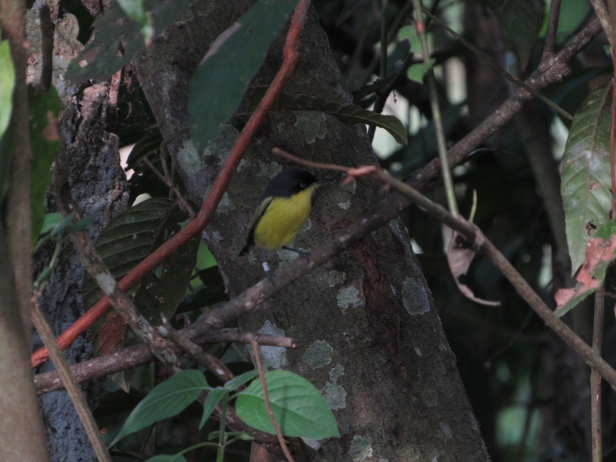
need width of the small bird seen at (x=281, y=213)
3.8 cm
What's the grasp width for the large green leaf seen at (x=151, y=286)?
7.3 cm
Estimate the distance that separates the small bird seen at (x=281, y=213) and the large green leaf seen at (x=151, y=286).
12.4 cm
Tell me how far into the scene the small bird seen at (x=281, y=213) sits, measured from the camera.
86.1 cm
